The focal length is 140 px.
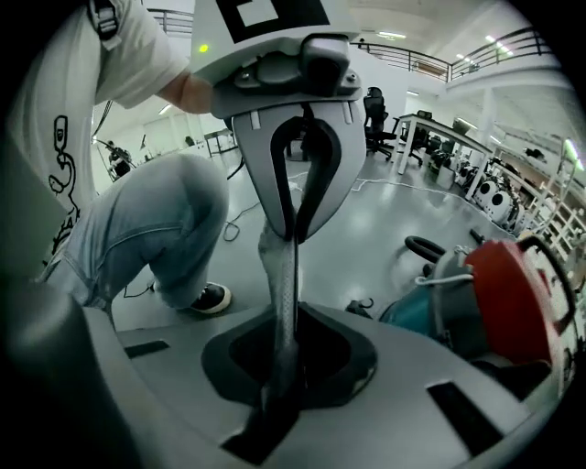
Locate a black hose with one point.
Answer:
(427, 246)

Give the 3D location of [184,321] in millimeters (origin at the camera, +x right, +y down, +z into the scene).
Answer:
(-417, 325, 395)

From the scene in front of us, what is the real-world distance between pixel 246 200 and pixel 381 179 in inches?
50.22

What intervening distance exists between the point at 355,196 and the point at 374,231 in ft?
1.231

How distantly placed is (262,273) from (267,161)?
514 millimetres

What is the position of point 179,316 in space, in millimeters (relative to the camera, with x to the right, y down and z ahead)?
(-450, 315, 408)

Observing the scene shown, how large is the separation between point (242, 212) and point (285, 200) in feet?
2.798

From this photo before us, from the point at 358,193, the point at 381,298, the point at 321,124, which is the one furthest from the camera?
the point at 358,193

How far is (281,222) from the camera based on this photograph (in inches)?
4.23

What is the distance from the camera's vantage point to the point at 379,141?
2.000m

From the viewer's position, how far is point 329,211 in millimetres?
107

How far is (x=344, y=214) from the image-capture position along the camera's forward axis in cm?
79.4

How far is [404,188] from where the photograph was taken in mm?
1089

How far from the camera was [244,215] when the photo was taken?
84.1 cm

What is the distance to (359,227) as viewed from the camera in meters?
0.708

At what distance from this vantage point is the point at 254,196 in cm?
101.1

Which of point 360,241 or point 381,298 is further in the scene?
point 360,241

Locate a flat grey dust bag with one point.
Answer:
(282, 284)

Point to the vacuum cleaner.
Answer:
(494, 301)

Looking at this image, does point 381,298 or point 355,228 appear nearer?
point 381,298
